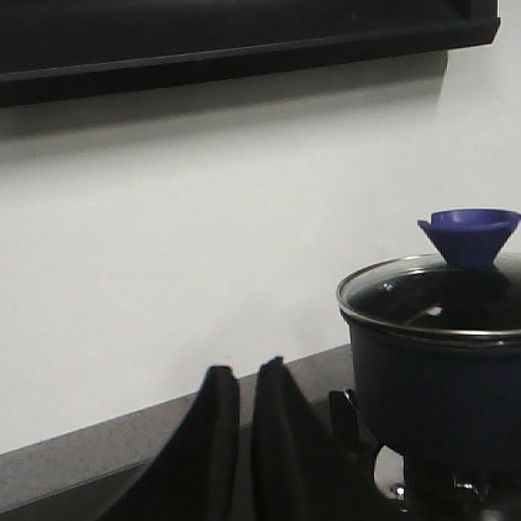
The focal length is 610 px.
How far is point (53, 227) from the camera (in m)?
0.552
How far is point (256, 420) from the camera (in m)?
0.099
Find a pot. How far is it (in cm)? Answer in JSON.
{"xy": [485, 377], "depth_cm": 31.3}
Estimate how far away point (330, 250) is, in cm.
67.1
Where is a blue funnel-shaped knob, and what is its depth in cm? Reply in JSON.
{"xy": [469, 233], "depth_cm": 35.7}
